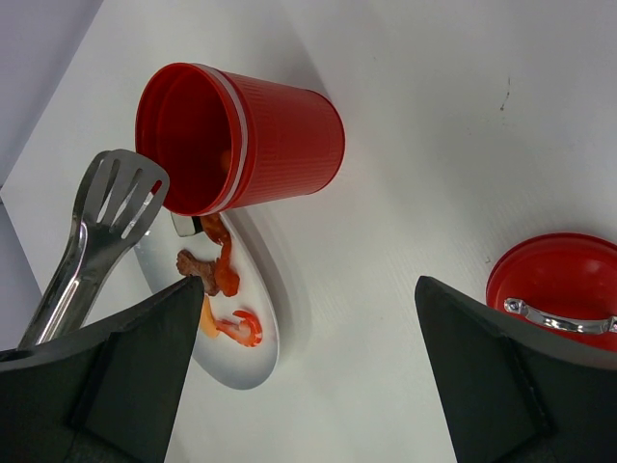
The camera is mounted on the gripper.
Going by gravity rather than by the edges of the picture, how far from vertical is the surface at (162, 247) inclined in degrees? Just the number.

75

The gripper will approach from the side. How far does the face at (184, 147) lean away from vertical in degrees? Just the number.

5

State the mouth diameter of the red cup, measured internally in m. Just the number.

0.100

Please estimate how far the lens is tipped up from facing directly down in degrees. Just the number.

35

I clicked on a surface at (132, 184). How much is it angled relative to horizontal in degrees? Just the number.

82

